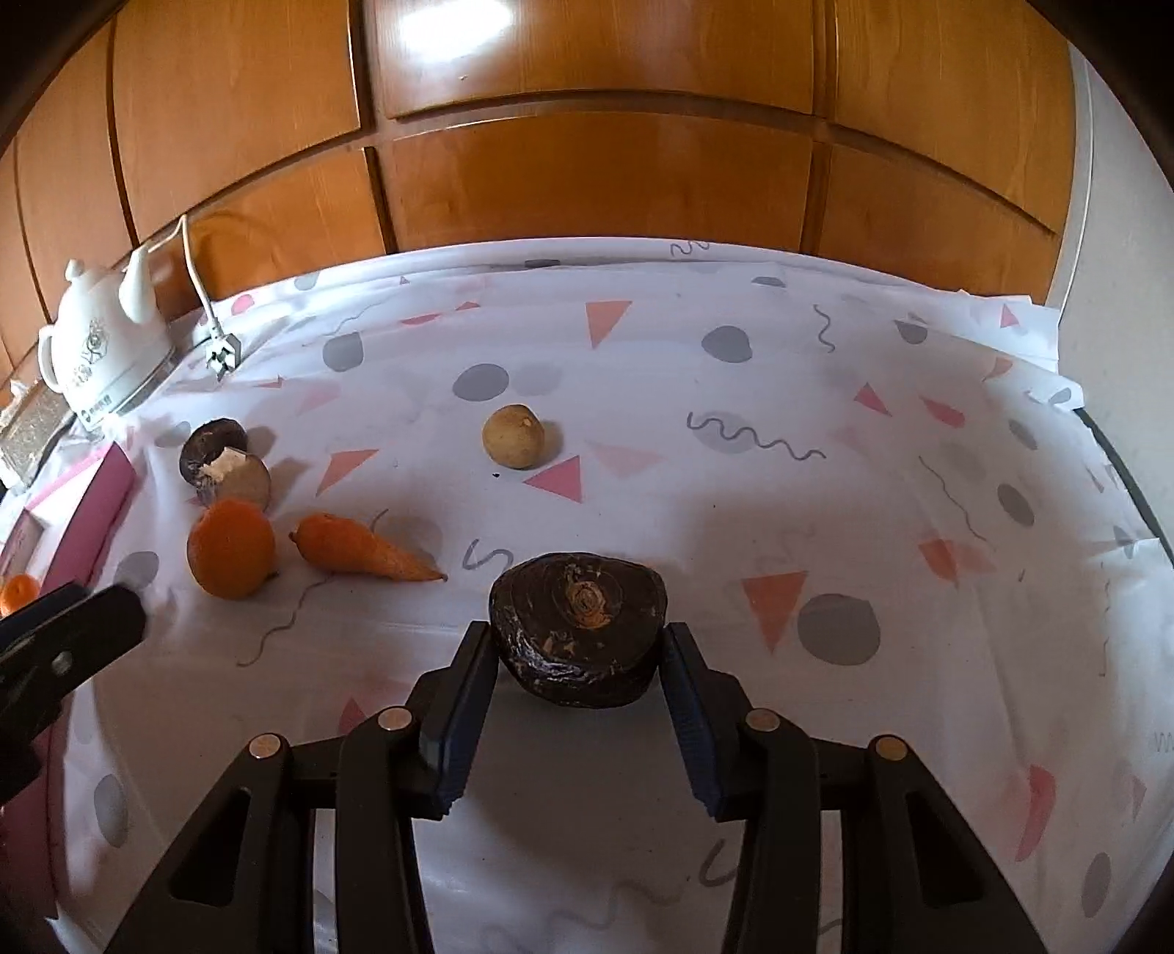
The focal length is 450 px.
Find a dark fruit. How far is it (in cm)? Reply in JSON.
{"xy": [577, 621], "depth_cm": 10.9}
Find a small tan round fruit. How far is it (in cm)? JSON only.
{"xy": [511, 435], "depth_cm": 17.4}
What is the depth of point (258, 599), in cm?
14.0
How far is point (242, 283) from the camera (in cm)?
34.8
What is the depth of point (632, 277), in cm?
31.3
